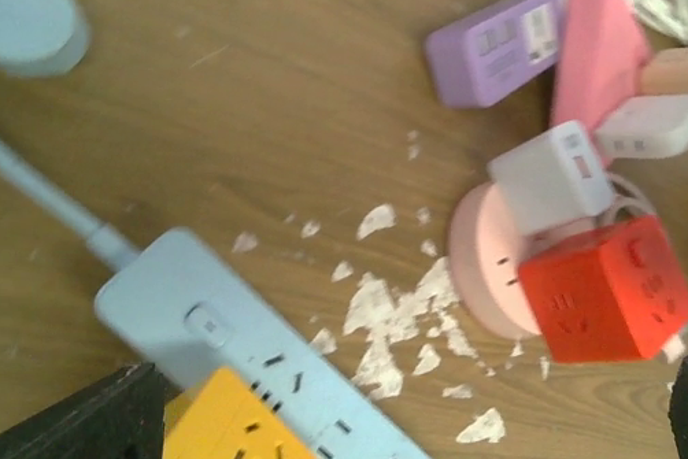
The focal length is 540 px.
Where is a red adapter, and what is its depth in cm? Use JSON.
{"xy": [609, 295], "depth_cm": 25.6}
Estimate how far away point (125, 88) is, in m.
0.241
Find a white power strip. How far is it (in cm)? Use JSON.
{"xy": [176, 304], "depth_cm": 20.4}
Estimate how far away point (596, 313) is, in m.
0.265
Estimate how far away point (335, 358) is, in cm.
26.1
